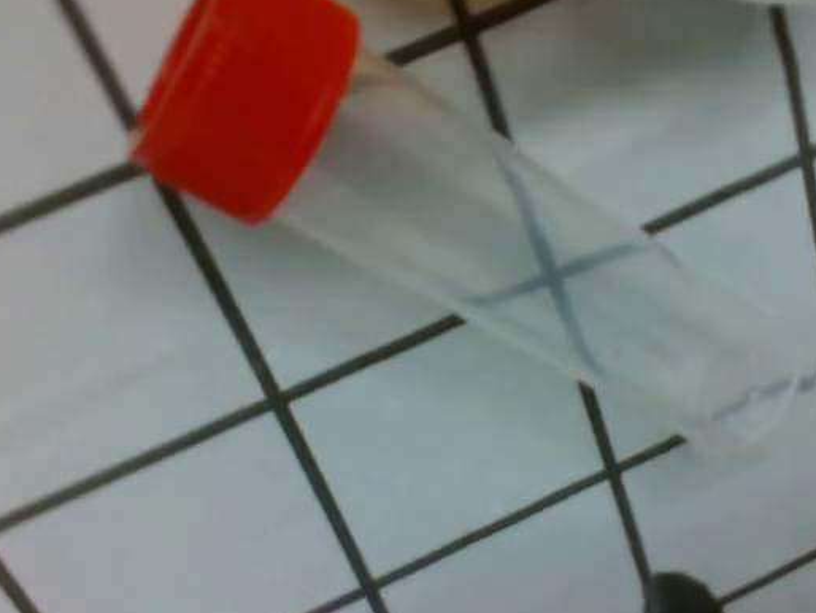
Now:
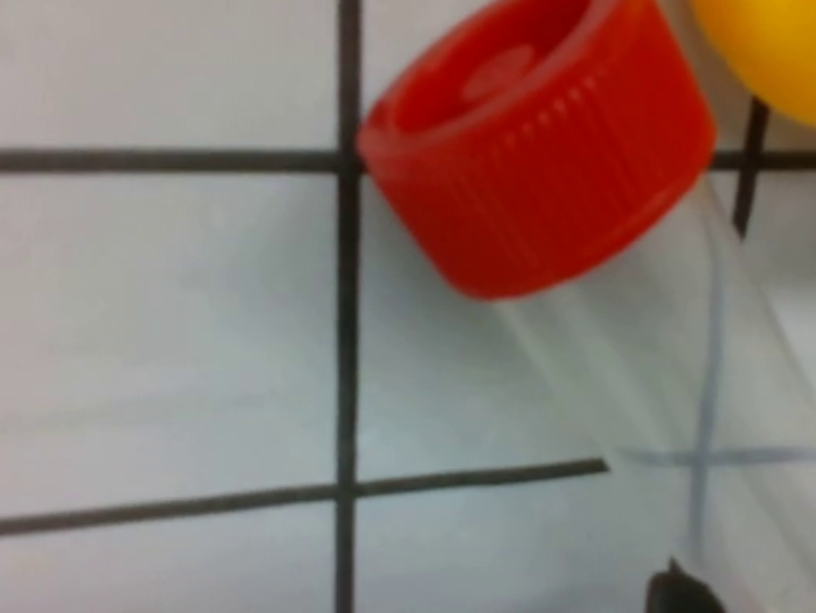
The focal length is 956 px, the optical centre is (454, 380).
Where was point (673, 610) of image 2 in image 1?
on the gripper
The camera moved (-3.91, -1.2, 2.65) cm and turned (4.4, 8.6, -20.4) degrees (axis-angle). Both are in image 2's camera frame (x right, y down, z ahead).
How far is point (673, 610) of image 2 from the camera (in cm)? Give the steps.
Match in image 1: it moves with the camera, so can't triangulate
Depth by eye ≈ 10.2 cm
